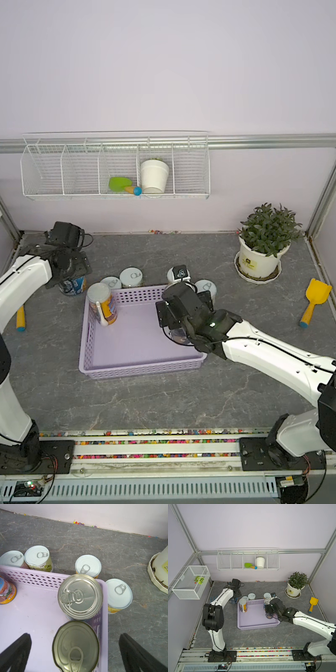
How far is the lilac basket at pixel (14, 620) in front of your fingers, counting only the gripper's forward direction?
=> 12.9 centimeters.
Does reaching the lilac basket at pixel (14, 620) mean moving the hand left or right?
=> Left.
